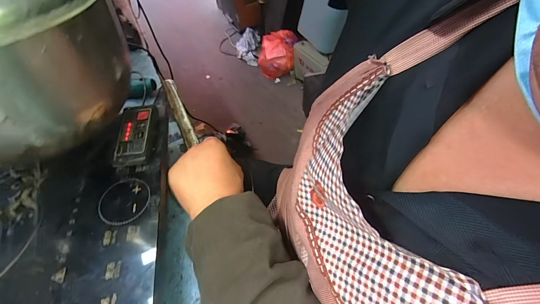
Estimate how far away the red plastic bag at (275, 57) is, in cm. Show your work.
Edge pixels: (277, 30), (277, 78)
Real size ≈ 29.2 cm
Size in the image = 78 - 30 = 48 px
Focal length ≈ 280 px
Distance from the camera = focal length × real size / size in the image = 280 × 29.2 / 48 = 170.3 cm
